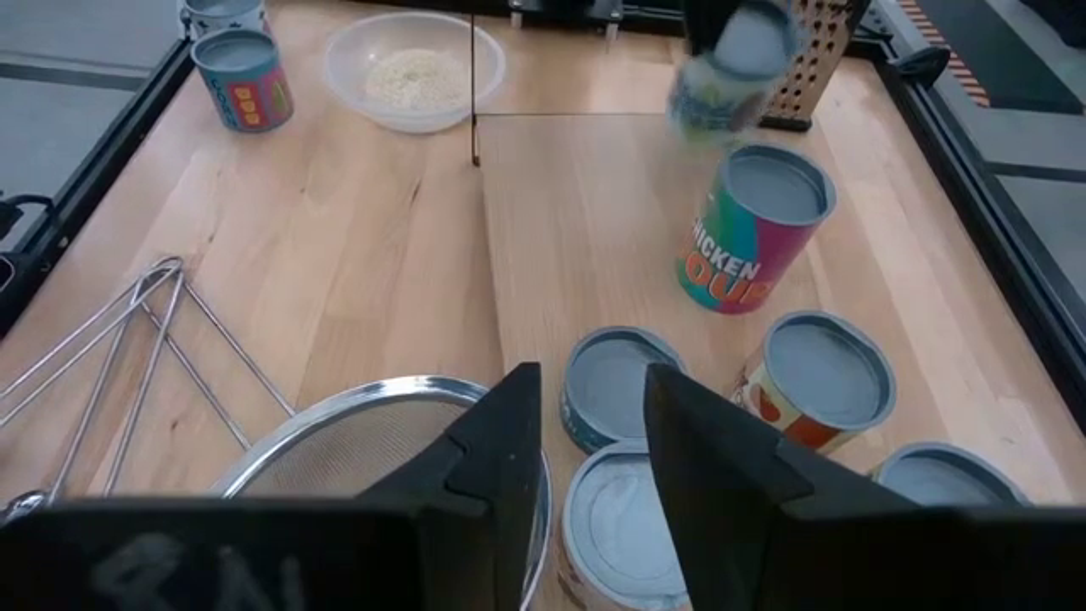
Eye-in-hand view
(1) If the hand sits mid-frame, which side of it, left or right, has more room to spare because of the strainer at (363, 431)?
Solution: Right
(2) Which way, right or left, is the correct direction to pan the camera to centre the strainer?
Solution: Left
